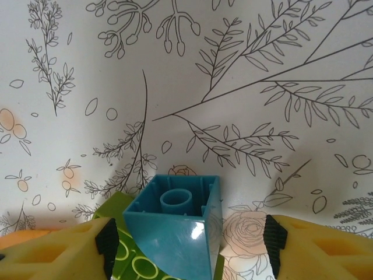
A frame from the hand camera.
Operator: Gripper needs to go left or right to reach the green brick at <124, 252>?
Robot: Left.
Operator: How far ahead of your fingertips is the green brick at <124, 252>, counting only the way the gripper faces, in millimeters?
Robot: About 6 millimeters.
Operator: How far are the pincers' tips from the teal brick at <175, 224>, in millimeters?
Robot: About 16 millimeters.
